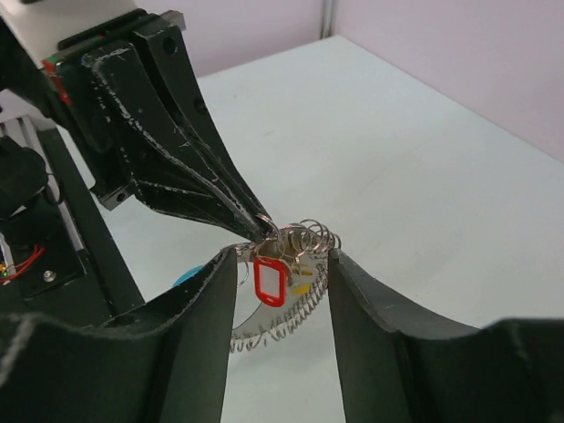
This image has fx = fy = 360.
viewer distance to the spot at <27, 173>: 40.7 cm
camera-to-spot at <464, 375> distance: 4.0 cm
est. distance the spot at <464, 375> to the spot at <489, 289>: 49.0 cm
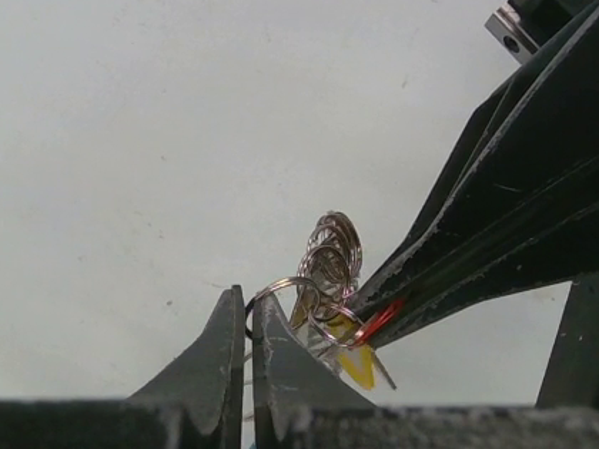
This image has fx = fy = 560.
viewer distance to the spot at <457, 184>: 14.1 cm
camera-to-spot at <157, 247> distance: 42.7 cm
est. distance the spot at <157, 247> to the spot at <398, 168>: 19.6 cm
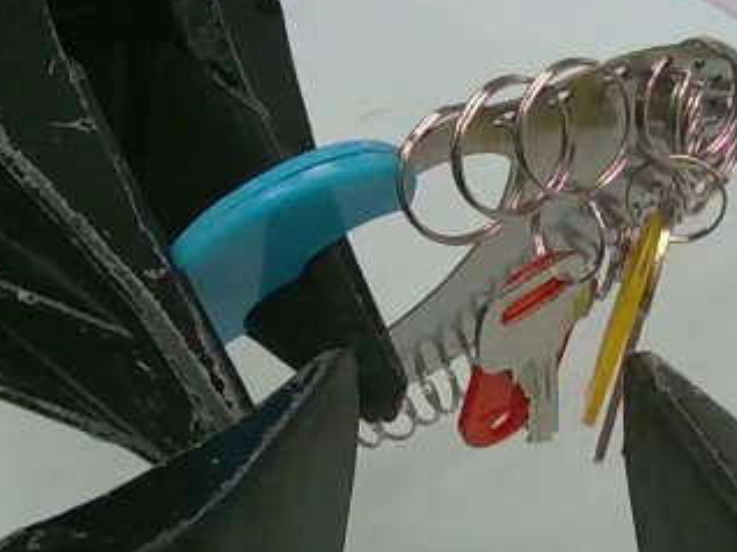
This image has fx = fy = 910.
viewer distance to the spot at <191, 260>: 14.4 cm
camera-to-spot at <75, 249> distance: 14.5 cm
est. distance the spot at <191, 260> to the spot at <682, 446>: 8.0 cm
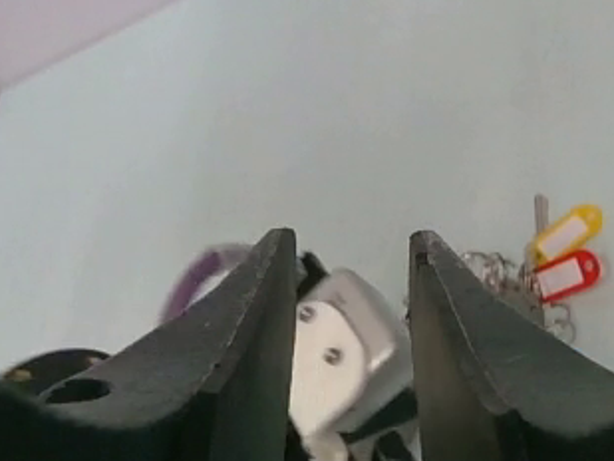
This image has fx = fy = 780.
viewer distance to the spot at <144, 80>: 85.6 cm
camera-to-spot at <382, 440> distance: 29.2 cm
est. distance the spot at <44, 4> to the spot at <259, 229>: 48.6 cm
